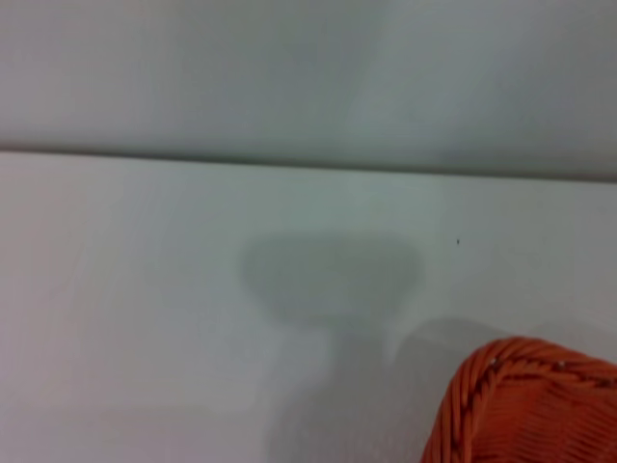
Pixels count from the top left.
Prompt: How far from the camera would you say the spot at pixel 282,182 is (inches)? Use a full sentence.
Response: The spot at pixel 282,182 is at a depth of 14.4 inches.

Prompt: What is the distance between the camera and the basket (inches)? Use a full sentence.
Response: The basket lies at roughly 10.2 inches from the camera.

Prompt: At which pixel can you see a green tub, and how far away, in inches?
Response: I can't see the green tub here.

